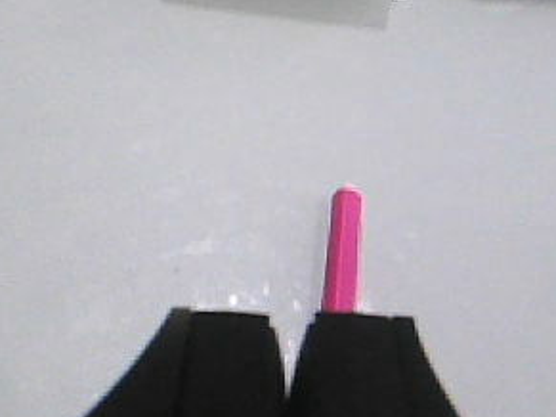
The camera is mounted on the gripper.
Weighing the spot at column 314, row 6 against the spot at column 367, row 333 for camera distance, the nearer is the spot at column 367, row 333.
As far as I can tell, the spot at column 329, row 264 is 46.5cm from the camera.
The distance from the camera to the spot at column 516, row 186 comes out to 51.3cm.
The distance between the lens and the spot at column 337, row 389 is 9.9cm.
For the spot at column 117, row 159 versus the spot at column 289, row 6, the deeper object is the spot at column 289, row 6.
